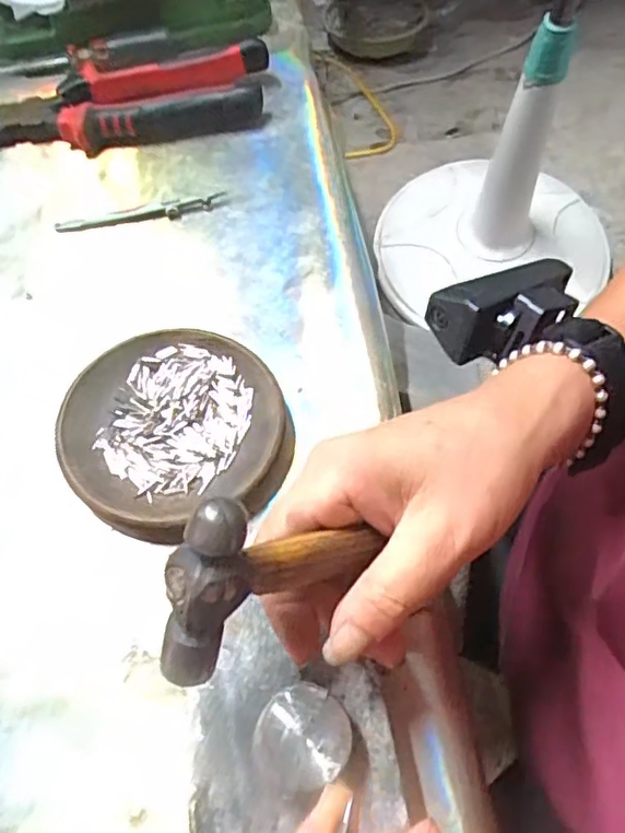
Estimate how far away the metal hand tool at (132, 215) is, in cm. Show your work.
Edges: (55, 231), (227, 200)
True size parallel to the image plane ≈ 11.0 cm
Size in pixels = √((227 − 55)² + (231 − 200)²) = 175 px
Focal length ≈ 660 px
Depth = focal length × true size ÷ size in pixels = 660 × 11.0 ÷ 175 = 41.5 cm
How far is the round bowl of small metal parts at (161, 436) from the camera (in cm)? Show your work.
Edges: (55, 439), (295, 439)
True size parallel to the image plane ≈ 12.7 cm
Size in pixels = 295 − 55 = 240 px
Depth = focal length × true size ÷ size in pixels = 660 × 12.7 ÷ 240 = 34.9 cm
